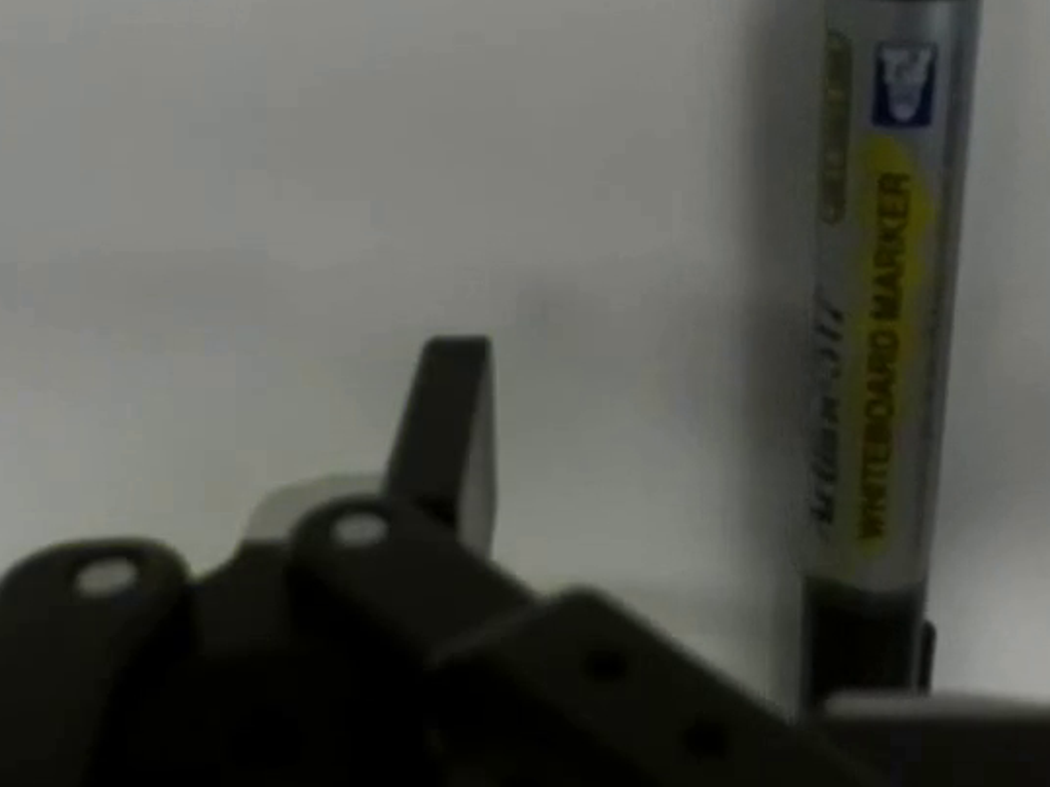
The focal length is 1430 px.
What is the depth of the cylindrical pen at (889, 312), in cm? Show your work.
Actual size ≈ 1.8 cm
Edges: (811, 309), (951, 315)
Size in pixels = √((951 - 811)² + (315 - 309)²) = 140 px
Depth = focal length · actual size / size in pixels = 1430 · 1.8 / 140 = 18.4 cm
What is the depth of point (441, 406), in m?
0.138
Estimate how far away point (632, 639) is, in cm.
9.4
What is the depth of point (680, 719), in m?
0.087
